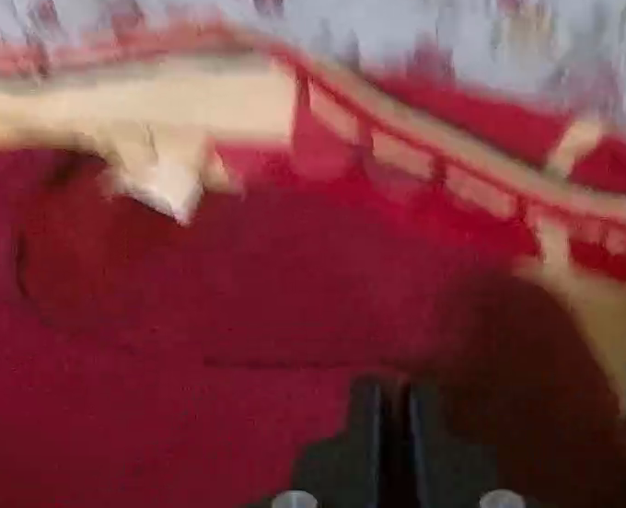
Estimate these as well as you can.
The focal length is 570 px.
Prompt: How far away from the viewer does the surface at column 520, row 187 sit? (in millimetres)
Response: 221

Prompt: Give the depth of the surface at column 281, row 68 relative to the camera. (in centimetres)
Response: 26.5

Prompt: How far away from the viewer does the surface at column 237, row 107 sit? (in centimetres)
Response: 27.2

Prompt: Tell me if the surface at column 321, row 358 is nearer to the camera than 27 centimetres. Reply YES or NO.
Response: YES.

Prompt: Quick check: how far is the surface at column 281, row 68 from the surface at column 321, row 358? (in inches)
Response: 6.1

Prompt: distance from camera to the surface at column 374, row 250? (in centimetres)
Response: 20.3

